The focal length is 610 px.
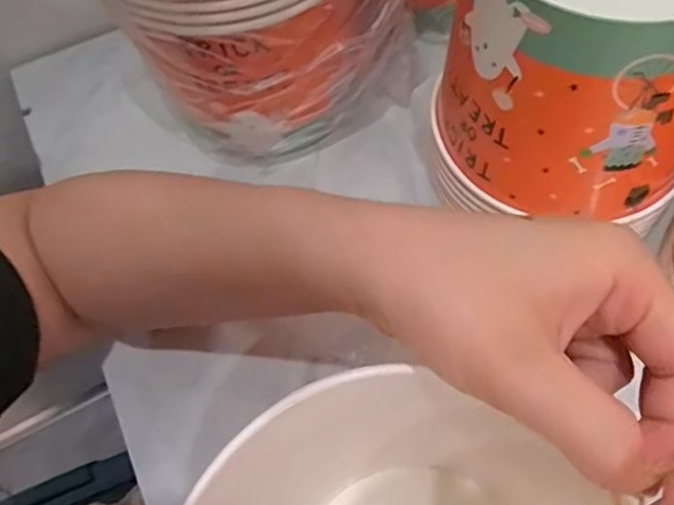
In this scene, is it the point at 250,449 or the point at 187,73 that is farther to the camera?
the point at 187,73

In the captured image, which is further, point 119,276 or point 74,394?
point 74,394

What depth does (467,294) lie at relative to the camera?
18.9 centimetres

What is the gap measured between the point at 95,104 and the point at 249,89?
0.605 ft

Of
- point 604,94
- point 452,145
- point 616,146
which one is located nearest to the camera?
point 604,94

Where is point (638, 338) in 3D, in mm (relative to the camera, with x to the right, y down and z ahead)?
(96, 27, 189)

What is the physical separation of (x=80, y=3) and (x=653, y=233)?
44.7 cm

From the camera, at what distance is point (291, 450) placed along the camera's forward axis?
255 millimetres

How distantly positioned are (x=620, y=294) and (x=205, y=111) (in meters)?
0.300

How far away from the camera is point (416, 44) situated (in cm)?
45.1

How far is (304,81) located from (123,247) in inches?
5.95

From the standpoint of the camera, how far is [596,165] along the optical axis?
296 mm

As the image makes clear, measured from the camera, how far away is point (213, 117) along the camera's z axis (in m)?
0.404

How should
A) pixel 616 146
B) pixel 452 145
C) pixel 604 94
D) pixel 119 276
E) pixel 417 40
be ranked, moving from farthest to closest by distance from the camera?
pixel 417 40 > pixel 452 145 > pixel 119 276 > pixel 616 146 > pixel 604 94

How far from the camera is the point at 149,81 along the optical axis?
0.474 meters

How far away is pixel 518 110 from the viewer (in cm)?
28.9

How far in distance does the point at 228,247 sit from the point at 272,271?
0.95 inches

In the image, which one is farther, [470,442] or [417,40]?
[417,40]

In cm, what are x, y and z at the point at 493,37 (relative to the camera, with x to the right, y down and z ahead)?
(7.3, -10.0, 27.3)

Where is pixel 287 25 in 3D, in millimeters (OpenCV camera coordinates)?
(-26, -124, 331)

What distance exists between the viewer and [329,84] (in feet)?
1.267

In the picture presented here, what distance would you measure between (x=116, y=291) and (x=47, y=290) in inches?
1.89

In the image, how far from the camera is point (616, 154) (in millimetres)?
289
